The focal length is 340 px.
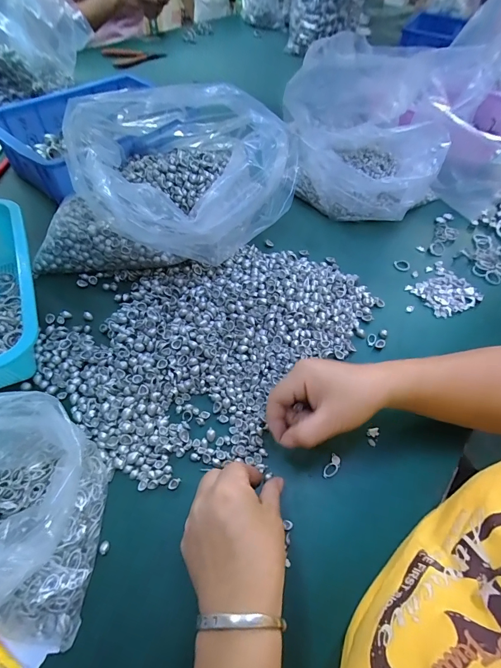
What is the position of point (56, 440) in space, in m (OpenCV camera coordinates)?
(-0.173, 0.096, 0.298)

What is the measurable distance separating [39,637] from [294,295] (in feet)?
1.271

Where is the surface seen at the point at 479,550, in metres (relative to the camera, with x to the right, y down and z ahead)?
(0.130, 0.123, 0.189)

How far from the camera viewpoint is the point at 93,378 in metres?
0.357

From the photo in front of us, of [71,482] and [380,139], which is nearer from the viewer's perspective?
[71,482]

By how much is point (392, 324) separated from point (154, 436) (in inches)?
12.37

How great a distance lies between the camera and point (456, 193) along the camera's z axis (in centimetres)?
58.6

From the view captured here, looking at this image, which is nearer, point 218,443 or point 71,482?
point 71,482

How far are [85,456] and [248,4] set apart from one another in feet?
5.392

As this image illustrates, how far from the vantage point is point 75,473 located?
288 millimetres

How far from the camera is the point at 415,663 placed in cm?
14.9

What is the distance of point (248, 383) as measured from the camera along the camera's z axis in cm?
36.9

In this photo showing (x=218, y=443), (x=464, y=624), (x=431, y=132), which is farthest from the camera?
(x=431, y=132)

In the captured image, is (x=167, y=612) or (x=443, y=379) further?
(x=443, y=379)

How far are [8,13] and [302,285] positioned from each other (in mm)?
829

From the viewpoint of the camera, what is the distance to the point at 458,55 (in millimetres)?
581

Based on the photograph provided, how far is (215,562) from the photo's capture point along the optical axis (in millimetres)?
217

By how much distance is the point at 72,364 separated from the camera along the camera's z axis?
365mm

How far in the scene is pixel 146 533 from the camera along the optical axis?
282mm

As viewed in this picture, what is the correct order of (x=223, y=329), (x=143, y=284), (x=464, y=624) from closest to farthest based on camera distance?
(x=464, y=624)
(x=223, y=329)
(x=143, y=284)

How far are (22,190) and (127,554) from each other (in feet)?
1.963

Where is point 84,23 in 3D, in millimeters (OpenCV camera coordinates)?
(-367, -683, 756)

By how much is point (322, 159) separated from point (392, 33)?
0.933 metres
